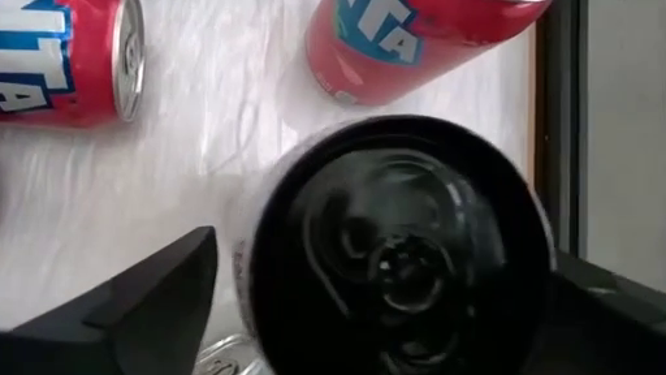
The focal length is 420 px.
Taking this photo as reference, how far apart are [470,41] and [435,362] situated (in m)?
0.099

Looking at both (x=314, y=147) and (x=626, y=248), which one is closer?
(x=314, y=147)

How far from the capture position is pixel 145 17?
0.204m

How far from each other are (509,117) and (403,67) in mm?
122

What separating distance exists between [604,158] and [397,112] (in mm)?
1379

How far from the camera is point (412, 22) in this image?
135 millimetres

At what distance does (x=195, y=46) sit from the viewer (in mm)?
210

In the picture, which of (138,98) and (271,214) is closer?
(271,214)

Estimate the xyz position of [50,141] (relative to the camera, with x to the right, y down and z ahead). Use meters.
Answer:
(-0.133, -0.022, 0.190)

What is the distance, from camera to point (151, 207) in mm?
201

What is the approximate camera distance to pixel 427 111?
0.801 feet

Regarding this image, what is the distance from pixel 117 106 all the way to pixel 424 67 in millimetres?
120

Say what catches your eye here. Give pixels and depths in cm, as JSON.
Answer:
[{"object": "tall black-topped can", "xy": [394, 264], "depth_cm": 7.7}]

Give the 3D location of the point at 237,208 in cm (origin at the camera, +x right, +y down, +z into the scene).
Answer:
(-4.9, 1.1, 21.3)

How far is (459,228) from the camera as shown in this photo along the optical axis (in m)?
0.080

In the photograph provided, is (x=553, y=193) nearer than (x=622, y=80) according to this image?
Yes

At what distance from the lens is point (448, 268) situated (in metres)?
0.079

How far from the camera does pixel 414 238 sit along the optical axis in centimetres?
7.8
